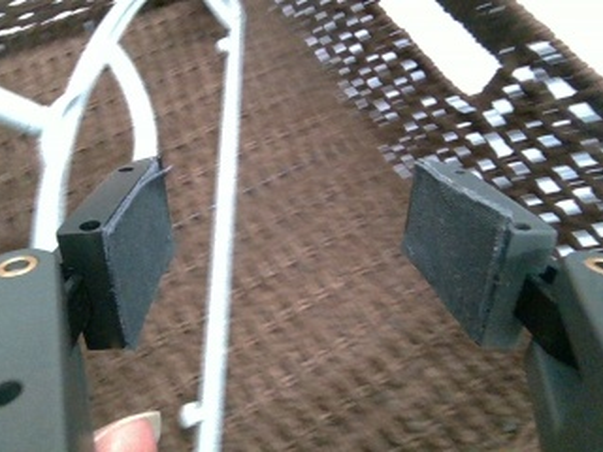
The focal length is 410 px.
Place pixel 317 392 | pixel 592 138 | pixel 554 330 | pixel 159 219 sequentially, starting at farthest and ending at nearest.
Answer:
pixel 317 392
pixel 592 138
pixel 159 219
pixel 554 330

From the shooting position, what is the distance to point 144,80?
0.876 feet

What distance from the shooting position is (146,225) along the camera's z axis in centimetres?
9.3

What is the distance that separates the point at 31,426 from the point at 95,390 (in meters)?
0.168

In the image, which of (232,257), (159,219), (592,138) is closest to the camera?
(159,219)

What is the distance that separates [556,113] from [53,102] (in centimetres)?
27.6

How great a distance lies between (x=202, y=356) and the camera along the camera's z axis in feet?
0.666

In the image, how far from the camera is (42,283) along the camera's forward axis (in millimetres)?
65

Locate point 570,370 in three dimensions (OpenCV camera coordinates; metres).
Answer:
(0.047, 0.025, 0.076)

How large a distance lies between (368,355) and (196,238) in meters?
0.113

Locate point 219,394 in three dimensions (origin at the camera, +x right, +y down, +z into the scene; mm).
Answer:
(-41, 83, 197)

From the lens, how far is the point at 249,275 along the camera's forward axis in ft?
0.740

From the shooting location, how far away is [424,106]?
0.243 meters

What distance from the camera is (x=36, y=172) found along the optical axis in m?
0.224

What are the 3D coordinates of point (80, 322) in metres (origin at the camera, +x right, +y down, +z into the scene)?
(-0.042, 0.018, 0.074)

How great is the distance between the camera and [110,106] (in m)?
0.253

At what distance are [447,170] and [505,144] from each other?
0.125m

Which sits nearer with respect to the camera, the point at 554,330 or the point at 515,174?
the point at 554,330

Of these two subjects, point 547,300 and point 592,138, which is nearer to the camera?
point 547,300

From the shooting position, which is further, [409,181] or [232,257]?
[409,181]

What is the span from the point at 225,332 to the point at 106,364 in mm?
60

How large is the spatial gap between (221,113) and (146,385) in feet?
0.562

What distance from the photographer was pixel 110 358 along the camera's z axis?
0.193 meters
